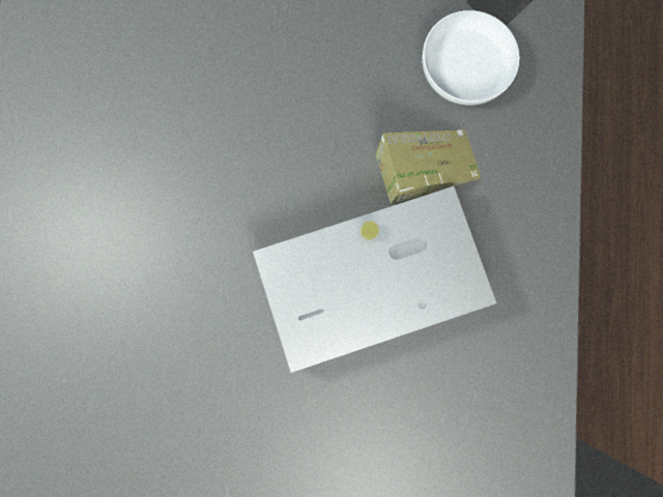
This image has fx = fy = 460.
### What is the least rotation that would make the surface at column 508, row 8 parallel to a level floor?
0 degrees

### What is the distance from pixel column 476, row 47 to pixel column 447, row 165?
15.4 centimetres

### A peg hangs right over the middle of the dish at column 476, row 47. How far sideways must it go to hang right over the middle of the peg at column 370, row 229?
22.9 centimetres

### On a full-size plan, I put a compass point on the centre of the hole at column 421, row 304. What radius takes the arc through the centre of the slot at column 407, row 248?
5.8 centimetres

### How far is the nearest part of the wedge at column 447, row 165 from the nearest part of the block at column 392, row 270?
0.7 centimetres

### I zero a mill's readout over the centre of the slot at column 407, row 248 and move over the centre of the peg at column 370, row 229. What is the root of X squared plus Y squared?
4.2 centimetres

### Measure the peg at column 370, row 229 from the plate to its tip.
1.3 centimetres

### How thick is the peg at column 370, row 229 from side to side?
1.8 centimetres

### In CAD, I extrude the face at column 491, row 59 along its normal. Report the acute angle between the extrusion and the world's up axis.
0 degrees

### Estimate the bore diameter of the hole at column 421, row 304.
0.9 centimetres

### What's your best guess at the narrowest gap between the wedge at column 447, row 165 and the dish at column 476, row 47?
2.7 centimetres

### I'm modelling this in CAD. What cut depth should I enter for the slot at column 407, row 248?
1.0 centimetres

